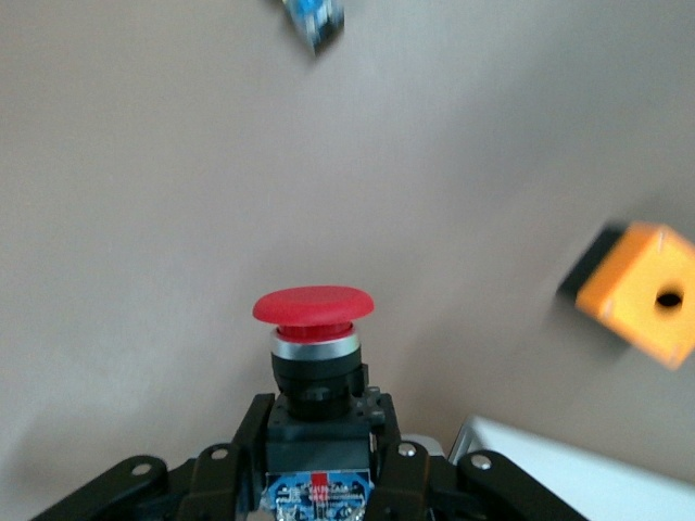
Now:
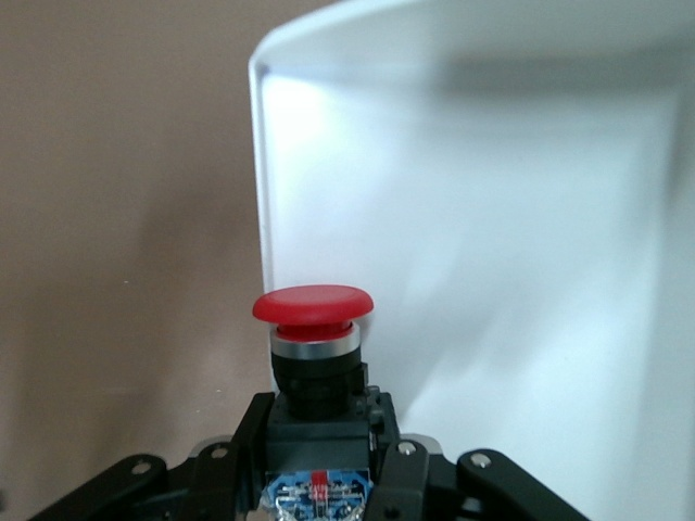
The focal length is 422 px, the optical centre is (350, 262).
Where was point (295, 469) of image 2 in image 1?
moved
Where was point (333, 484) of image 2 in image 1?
moved
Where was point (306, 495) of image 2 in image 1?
moved
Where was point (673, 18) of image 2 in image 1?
out of view
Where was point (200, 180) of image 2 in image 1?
[234, 401]
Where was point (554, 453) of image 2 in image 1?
out of view
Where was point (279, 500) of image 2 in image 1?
moved
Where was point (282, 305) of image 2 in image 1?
moved
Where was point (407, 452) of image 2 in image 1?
on the gripper
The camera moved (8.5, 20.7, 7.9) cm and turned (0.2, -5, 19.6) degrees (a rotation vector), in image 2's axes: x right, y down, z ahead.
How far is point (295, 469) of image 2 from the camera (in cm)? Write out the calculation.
Match in image 1: it moved, so can't triangulate
Estimated depth ≈ 13.1 cm
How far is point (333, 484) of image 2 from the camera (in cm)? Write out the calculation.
Match in image 1: it moved, so can't triangulate
Estimated depth ≈ 13.2 cm
